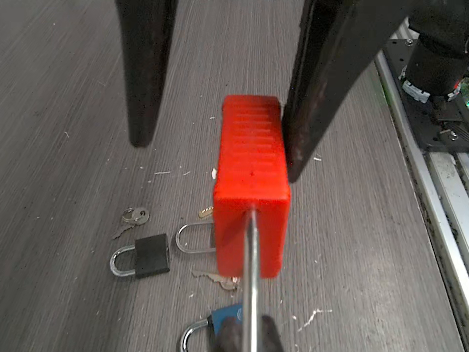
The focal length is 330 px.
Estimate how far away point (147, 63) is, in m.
0.083
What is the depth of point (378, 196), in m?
0.341
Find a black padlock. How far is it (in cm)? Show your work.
Location: (151, 263)
Edge pixels: (135, 241), (144, 277)
Apparent size = √((144 − 135)² + (277 − 241)²) = 37 px
Real size ≈ 3.1 cm
Depth = focal length × real size ÷ apparent size = 330 × 3.1 ÷ 37 = 27.6 cm
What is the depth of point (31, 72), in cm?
48.4
